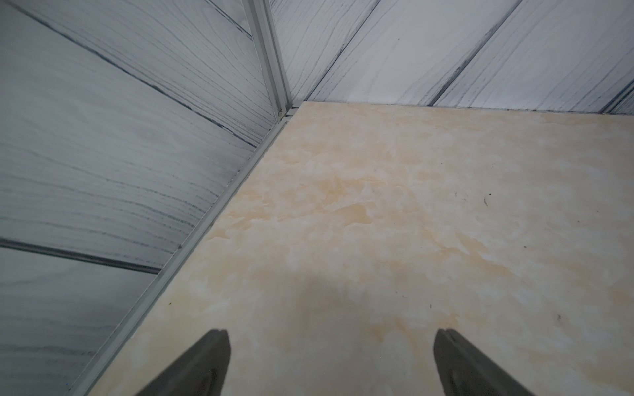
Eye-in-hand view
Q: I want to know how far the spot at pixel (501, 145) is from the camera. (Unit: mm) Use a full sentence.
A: The image puts the spot at pixel (501, 145) at a depth of 271mm.
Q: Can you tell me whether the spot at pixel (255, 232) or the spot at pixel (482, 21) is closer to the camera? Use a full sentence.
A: Out of the spot at pixel (255, 232) and the spot at pixel (482, 21), closest to the camera is the spot at pixel (255, 232).
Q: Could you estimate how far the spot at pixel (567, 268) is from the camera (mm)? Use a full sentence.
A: The spot at pixel (567, 268) lies at roughly 174mm from the camera.
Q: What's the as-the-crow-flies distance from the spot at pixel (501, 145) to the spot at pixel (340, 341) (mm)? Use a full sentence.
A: Between the spot at pixel (501, 145) and the spot at pixel (340, 341), the distance is 286mm.
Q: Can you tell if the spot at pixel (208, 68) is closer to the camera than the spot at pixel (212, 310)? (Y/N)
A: N.
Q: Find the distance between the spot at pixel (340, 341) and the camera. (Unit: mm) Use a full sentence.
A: The image puts the spot at pixel (340, 341) at a depth of 160mm.
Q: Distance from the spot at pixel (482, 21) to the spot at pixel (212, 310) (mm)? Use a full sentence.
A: The vector from the spot at pixel (212, 310) to the spot at pixel (482, 21) has a length of 423mm.
